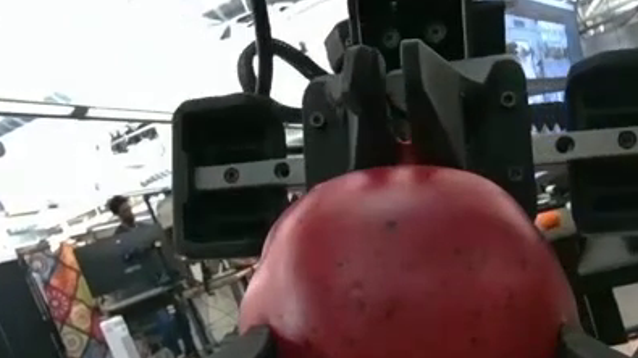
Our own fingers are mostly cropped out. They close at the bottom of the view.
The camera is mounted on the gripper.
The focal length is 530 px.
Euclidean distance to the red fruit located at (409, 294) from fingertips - 1.9 cm.
